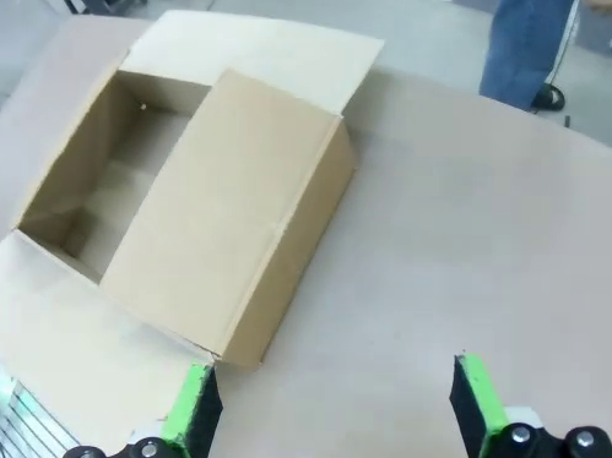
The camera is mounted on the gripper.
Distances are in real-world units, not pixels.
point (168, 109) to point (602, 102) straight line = 1.479 metres
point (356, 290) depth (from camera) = 0.453 metres
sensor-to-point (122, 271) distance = 0.360 metres
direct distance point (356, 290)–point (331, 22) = 1.574 metres
